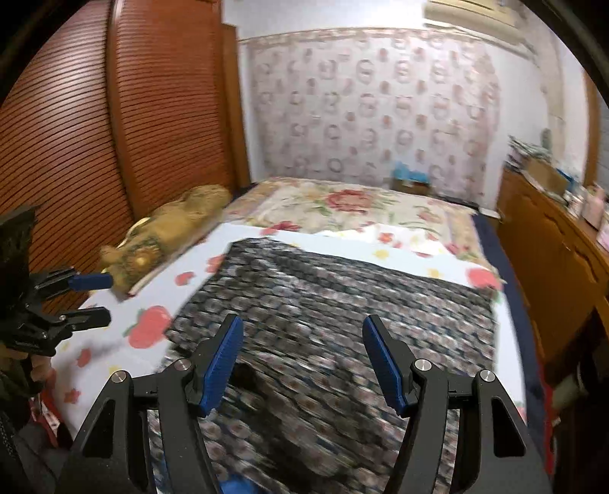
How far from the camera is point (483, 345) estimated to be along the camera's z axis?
0.651 feet

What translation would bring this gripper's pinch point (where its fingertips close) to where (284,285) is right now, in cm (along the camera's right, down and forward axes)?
(-2.7, -0.1, 17.9)

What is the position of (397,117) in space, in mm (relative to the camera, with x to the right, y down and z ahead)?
(753, -1137, 1551)

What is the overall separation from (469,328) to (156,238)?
513mm

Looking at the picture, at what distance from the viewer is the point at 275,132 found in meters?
2.000

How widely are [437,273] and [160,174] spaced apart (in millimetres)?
1109

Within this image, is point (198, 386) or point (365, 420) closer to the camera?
point (198, 386)

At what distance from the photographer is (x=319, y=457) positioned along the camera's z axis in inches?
5.38

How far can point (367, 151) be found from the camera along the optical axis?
5.950ft

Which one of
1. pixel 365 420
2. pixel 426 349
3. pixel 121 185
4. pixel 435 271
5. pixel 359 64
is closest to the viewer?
pixel 365 420

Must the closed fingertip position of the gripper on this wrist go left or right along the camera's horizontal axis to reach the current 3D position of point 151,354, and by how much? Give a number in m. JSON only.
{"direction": "left", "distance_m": 0.202}

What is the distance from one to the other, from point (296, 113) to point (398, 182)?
1.078 metres

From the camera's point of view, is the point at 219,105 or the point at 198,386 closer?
the point at 198,386

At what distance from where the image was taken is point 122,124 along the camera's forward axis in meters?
0.610

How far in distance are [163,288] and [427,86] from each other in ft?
6.775

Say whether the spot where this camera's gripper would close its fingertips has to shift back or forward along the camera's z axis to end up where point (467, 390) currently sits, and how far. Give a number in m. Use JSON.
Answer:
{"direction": "back", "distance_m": 0.070}

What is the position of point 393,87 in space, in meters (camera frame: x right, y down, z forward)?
(0.714, -1.363, 1.405)

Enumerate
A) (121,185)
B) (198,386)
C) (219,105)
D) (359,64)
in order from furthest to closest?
1. (359,64)
2. (219,105)
3. (121,185)
4. (198,386)

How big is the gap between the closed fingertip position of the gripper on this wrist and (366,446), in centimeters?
12.6

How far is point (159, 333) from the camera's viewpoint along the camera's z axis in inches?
10.73

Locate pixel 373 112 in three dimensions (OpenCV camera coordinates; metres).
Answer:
(0.566, -1.193, 1.600)

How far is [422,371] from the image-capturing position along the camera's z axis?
70 mm

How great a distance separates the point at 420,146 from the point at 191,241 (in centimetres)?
187.7

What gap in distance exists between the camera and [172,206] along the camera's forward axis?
0.513 metres

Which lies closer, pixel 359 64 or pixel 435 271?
pixel 435 271

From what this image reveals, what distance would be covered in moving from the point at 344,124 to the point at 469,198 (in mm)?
1256

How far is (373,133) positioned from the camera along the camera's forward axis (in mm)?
1707
